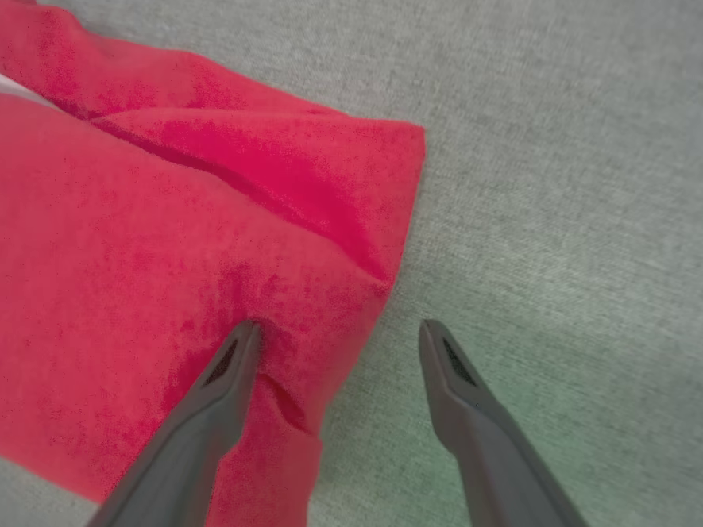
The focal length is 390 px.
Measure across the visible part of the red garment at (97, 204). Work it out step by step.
Real size ≈ 14.1 cm
Endpoints: (2, 457), (157, 48)
Size in pixels = sqrt((157 - 2)^2 + (457 - 48)^2) = 437 px
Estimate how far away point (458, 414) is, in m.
0.081
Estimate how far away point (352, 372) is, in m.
0.132
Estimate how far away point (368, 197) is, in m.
0.119
